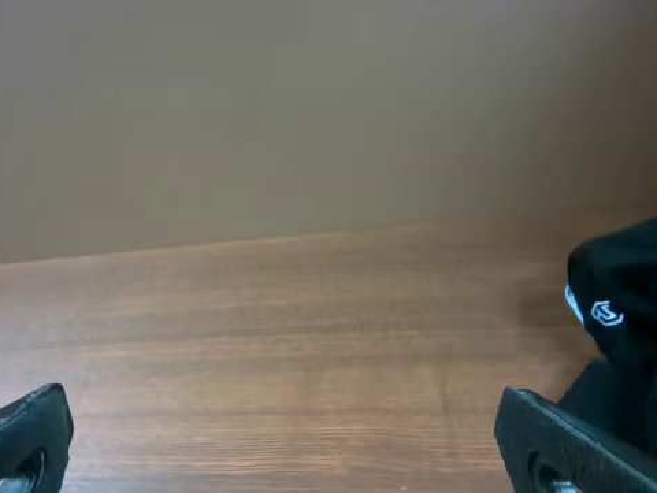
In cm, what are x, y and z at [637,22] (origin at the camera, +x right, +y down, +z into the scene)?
(33.4, -24.3, 50.5)

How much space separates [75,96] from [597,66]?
0.632 meters

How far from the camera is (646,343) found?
0.323 meters

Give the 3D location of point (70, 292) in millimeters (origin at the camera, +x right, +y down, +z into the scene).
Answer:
(-338, 60, 554)

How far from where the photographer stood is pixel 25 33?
1.680 feet

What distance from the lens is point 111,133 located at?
56.8 cm

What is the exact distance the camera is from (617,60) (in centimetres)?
52.3

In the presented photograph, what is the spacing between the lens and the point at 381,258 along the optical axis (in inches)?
21.54

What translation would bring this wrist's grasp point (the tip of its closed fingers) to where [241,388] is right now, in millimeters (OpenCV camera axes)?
(-66, 85, 274)

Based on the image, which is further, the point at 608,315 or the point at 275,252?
the point at 275,252

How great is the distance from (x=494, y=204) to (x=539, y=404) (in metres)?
0.557

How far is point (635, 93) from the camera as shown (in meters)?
0.539

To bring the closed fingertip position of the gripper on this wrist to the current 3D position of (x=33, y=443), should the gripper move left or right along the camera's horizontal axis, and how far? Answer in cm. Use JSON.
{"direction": "left", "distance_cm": 4.5}

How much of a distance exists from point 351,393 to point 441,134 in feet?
1.159

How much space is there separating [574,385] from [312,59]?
0.423 meters

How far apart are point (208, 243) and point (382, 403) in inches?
15.33

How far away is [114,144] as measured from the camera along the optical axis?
57.5 cm

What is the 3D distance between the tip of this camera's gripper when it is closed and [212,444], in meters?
0.263

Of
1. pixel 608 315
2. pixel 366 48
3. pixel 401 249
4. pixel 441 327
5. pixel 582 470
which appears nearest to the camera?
pixel 582 470

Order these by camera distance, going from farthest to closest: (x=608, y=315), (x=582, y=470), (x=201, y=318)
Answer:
(x=201, y=318) > (x=608, y=315) > (x=582, y=470)

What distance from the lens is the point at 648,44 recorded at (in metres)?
0.515

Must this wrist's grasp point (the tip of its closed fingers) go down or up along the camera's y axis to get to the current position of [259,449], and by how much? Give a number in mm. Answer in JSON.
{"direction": "down", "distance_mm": 110}

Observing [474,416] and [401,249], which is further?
[401,249]

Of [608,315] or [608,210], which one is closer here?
[608,315]

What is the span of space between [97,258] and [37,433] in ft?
2.078

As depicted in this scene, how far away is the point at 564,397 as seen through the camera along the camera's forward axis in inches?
12.22

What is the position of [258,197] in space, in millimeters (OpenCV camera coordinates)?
(-98, -67, 607)
